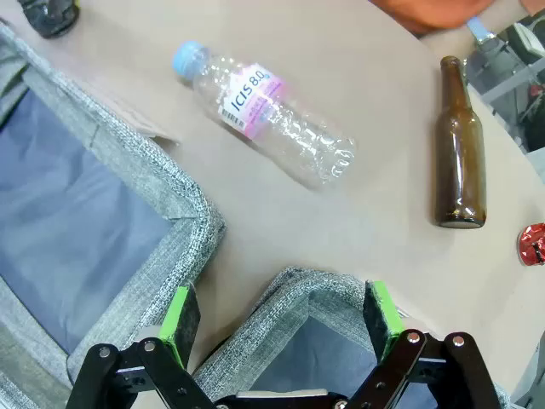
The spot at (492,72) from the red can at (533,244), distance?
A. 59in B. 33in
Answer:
A
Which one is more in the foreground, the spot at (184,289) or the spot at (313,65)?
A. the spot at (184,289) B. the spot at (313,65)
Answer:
A
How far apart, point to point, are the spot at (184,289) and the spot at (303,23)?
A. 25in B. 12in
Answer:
B
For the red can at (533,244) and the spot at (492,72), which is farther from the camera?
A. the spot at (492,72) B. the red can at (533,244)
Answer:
A
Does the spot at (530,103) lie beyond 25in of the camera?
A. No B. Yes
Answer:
B
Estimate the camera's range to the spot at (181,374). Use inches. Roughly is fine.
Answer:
3in
